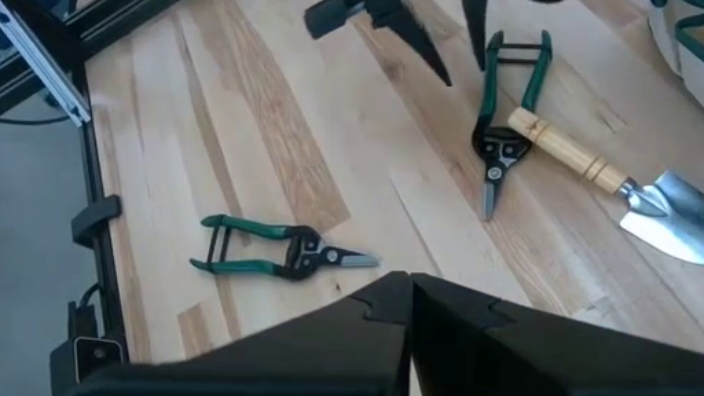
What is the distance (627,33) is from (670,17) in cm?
10.5

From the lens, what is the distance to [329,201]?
0.388m

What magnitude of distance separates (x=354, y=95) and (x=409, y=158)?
0.093m

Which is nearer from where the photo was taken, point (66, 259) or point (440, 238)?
point (440, 238)

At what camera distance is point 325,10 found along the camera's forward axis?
12.46 inches

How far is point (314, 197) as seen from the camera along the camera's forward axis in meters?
0.396

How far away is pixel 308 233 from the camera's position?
37.3 centimetres

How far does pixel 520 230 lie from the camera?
322 mm

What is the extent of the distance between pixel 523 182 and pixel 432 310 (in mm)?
283

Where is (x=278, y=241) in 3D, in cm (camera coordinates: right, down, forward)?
(-6.3, 3.8, 38.7)

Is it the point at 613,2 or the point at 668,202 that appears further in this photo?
the point at 613,2

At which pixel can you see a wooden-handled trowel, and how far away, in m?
[622,184], 0.307 m

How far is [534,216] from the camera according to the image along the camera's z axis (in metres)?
0.323

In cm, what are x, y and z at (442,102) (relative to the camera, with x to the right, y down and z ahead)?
(7.9, -8.3, 39.2)

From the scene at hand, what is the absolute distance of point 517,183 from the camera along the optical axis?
1.109 feet

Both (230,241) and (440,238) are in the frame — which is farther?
(230,241)

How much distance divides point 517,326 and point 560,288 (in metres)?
0.268

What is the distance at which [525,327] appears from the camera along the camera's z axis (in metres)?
0.061
